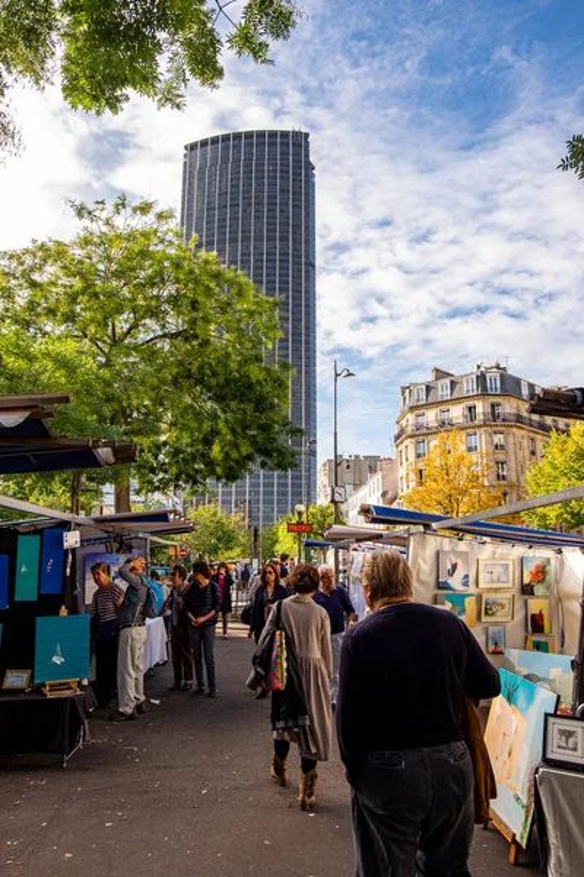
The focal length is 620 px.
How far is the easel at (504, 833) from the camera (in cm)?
410.2
